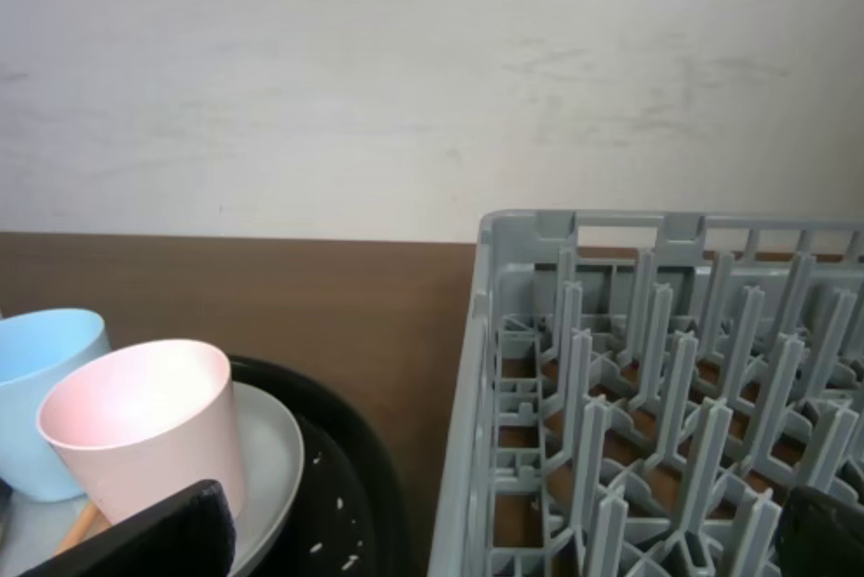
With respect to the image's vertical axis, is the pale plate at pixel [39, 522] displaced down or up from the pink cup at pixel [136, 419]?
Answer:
Down.
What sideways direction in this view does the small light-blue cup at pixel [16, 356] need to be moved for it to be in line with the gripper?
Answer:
Right.
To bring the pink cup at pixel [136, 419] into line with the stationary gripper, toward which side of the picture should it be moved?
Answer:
Right.
